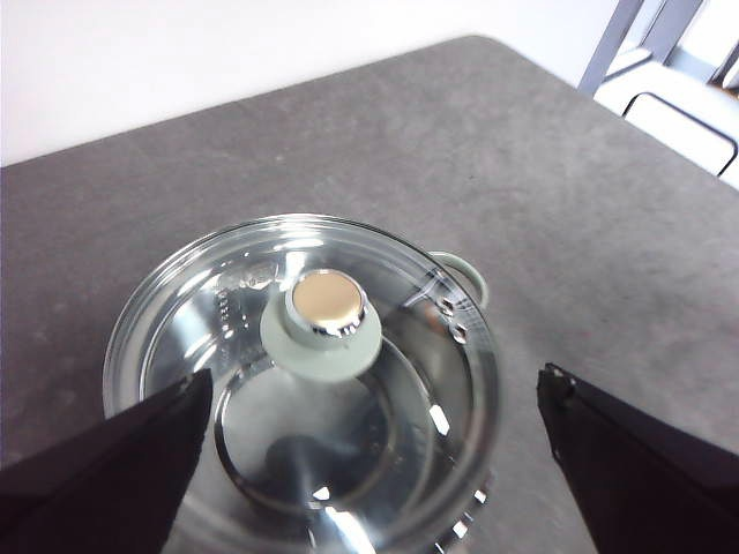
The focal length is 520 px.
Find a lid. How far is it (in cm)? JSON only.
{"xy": [344, 349], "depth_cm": 30.0}
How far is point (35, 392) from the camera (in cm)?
42.9
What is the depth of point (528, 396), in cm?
50.0
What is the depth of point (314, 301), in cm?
29.1
